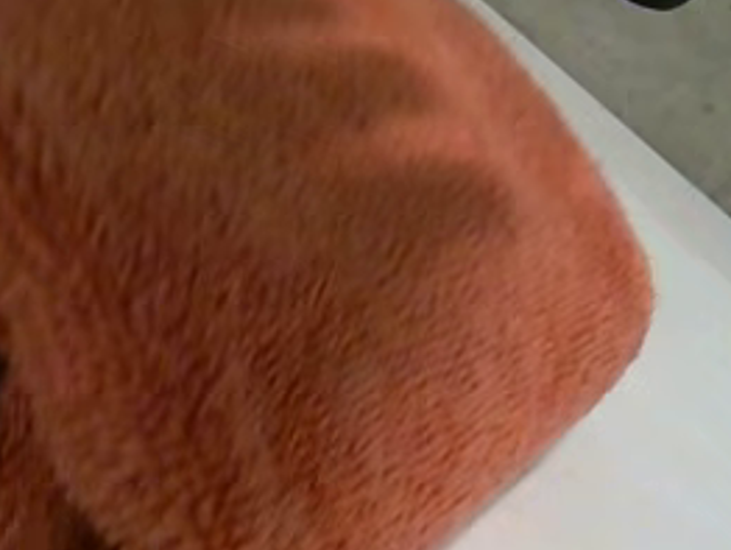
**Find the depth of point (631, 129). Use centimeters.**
Around 72.8cm.

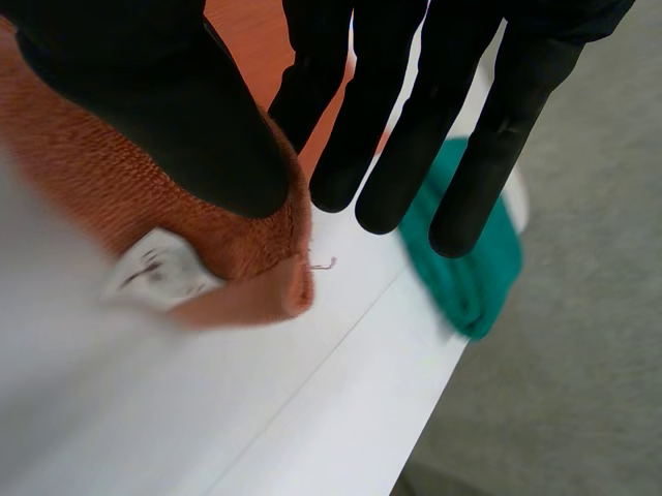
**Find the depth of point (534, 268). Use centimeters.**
Around 77.5cm.

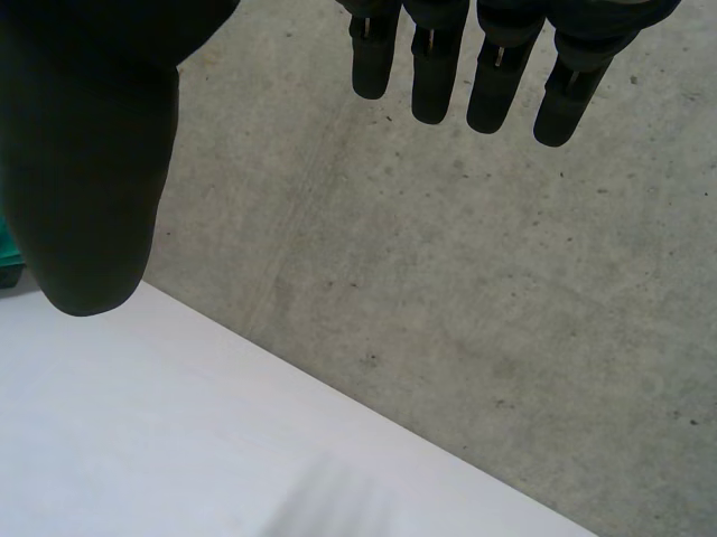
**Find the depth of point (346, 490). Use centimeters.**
Around 47.9cm.

